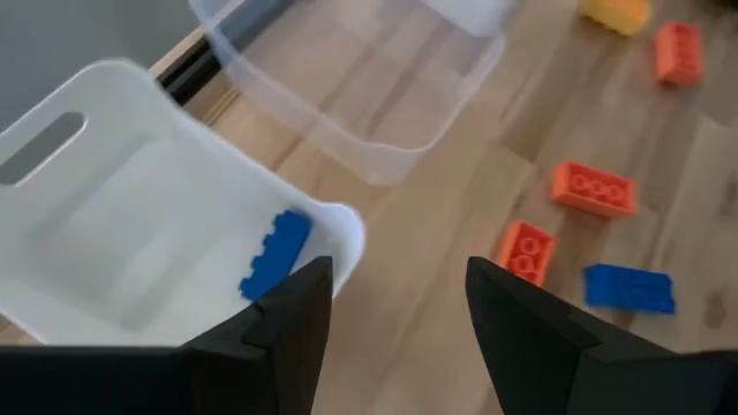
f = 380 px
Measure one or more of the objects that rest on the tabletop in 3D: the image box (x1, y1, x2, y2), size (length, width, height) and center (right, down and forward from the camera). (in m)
1. orange toy brick: [552, 161, 635, 219], [0.070, 0.037, 0.022], [0.191, -0.012, 0.322] m

